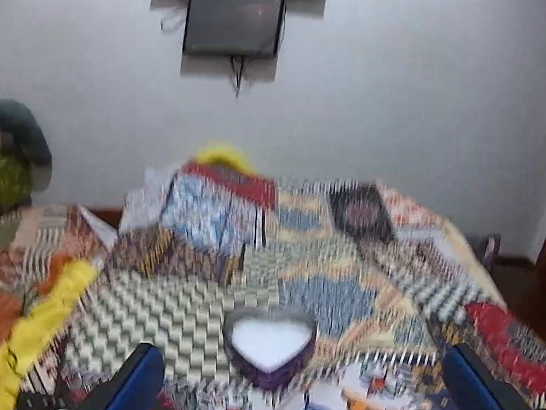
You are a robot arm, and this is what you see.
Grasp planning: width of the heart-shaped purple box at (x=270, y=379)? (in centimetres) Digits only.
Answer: 9.2
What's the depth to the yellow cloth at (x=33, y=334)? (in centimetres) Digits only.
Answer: 34.8
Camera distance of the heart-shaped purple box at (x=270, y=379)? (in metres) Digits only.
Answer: 0.307
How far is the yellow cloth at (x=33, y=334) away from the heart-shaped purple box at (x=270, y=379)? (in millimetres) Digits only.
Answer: 348
